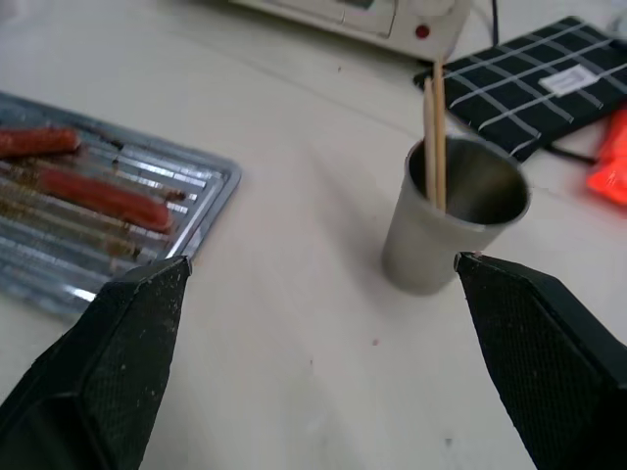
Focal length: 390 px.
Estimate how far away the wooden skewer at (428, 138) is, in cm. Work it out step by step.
True size ≈ 6.2 cm
Opposite edges: (427, 77), (431, 203)
Size in the image = sqrt((431 - 427)^2 + (203 - 77)^2) = 126 px
Depth = focal length * true size / size in the image = 390 * 6.2 / 126 = 19.2 cm
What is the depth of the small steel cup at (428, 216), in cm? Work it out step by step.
True size ≈ 9.6 cm
Opposite edges: (382, 258), (502, 151)
Size in the image = sqrt((502 - 382)^2 + (258 - 151)^2) = 161 px
Depth = focal length * true size / size in the image = 390 * 9.6 / 161 = 23.3 cm
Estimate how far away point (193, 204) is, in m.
0.274
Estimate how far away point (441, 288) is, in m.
0.247
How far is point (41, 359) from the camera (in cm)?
5.9
